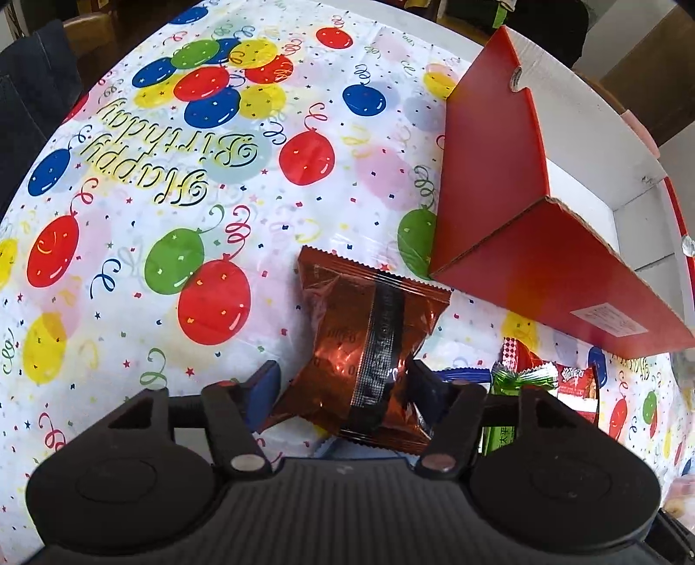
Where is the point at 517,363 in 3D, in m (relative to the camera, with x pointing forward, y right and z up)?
(0.205, 0.124, -0.053)

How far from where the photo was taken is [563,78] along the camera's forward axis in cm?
20.6

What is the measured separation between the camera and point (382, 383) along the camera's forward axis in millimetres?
136

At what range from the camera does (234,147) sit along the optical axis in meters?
0.205

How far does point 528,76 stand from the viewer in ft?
0.726

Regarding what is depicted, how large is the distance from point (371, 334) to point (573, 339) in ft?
0.704

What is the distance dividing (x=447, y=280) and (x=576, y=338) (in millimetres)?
154

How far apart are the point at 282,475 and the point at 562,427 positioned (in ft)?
0.233

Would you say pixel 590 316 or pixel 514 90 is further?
pixel 590 316

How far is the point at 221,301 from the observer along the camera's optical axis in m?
0.174

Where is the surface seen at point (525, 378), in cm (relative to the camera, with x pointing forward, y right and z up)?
(17.9, 11.6, -5.7)

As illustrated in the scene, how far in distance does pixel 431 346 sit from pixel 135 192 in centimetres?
21.9

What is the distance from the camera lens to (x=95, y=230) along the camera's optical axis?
0.164m

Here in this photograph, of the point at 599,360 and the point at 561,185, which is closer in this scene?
the point at 599,360

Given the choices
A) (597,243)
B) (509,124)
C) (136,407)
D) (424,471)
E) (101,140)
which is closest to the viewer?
(424,471)

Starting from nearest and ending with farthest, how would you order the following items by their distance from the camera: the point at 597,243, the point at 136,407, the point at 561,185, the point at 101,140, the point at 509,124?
the point at 136,407 → the point at 597,243 → the point at 509,124 → the point at 101,140 → the point at 561,185

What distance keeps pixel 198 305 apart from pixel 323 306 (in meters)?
0.075

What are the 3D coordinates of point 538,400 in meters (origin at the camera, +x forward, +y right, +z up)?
(0.080, 0.058, -0.033)

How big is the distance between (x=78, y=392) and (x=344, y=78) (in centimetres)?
31.9

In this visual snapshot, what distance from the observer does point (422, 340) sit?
5.83 inches

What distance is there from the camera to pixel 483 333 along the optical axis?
8.30 inches

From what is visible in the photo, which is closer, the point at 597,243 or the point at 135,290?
the point at 597,243

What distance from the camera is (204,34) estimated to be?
0.772 ft
